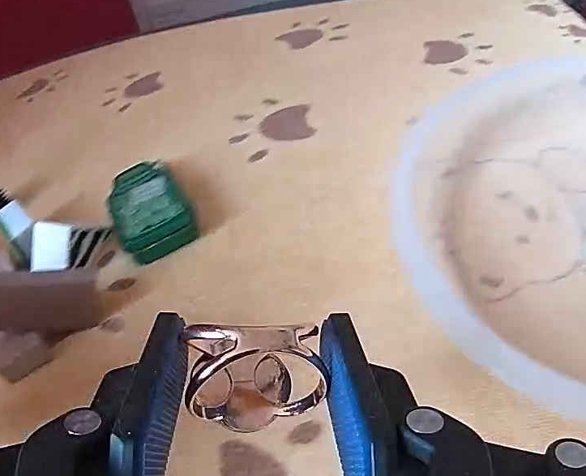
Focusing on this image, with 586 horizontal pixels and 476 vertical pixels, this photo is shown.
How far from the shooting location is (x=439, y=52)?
0.362 m

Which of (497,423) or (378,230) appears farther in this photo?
(378,230)

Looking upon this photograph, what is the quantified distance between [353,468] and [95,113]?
0.397 meters

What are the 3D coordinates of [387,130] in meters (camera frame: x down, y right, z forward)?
(-0.066, 0.059, 0.302)

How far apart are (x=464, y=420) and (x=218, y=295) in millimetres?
126

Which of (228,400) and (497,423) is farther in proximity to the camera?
(497,423)

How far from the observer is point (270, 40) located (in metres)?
0.429

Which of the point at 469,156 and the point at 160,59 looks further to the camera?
the point at 160,59

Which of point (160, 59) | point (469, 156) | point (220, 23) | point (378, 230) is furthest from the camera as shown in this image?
point (220, 23)

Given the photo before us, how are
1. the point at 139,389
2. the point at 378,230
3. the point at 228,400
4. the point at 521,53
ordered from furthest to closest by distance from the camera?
the point at 521,53, the point at 378,230, the point at 228,400, the point at 139,389

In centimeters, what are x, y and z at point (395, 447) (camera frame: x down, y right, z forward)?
(3.4, 1.7, 7.6)

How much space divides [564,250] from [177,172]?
0.233 meters

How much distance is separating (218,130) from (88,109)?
0.507ft

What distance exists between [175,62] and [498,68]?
28.8 cm

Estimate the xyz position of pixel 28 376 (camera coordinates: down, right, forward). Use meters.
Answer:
(0.072, -0.131, 0.220)

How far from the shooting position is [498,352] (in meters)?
0.152

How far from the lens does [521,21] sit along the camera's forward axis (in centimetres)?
38.0

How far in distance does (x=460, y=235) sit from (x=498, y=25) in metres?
0.252

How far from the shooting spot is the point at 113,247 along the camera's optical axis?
276 millimetres

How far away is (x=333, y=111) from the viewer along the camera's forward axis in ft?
1.077

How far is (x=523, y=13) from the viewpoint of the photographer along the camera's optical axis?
393 mm

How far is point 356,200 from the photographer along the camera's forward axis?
265 millimetres

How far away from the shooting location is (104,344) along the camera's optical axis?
0.228 meters
